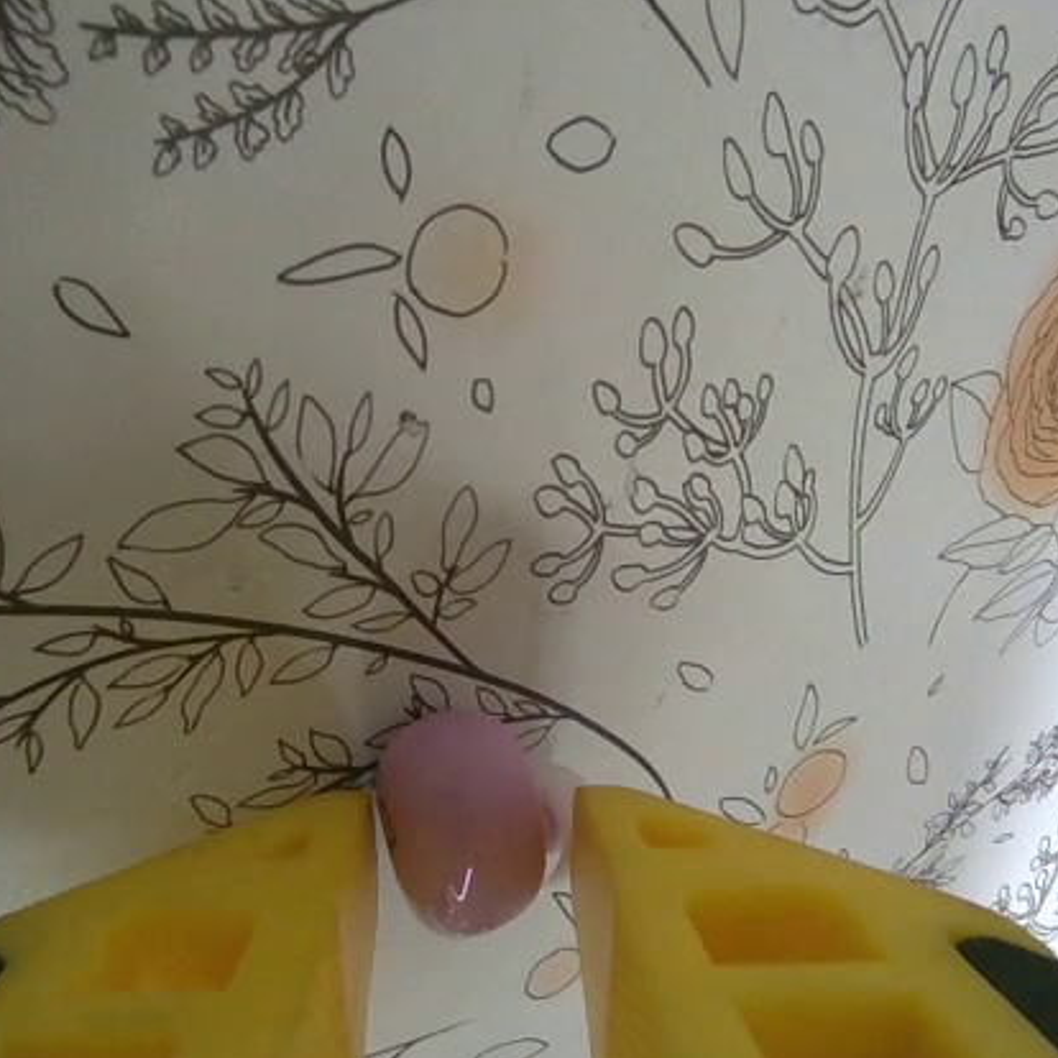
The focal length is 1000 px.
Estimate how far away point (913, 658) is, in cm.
13.5
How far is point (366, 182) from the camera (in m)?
0.07
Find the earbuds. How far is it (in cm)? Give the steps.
Position in the image: (463, 824)
Opposite edges: (454, 707), (506, 924)
Size in pixels = sqrt((506 - 454)**2 + (924 - 707)**2) = 223 px
True size ~ 2.0 cm
Depth = focal length * true size / size in pixels = 1000 * 2.0 / 223 = 9.0 cm
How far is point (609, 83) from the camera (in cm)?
7.9
